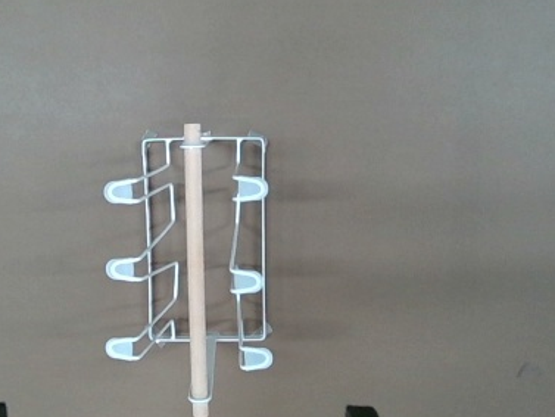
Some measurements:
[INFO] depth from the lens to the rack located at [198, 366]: 47.5 cm
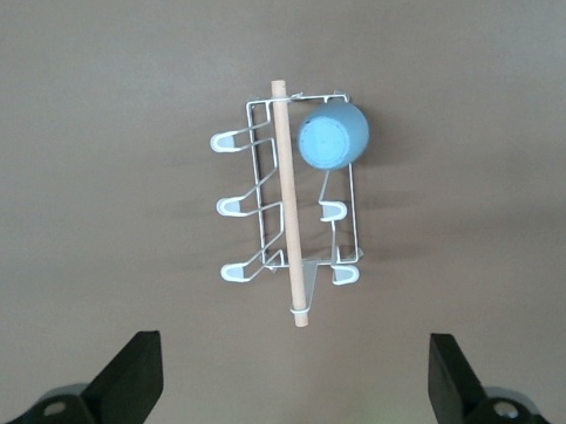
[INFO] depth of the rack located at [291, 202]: 45.1 cm
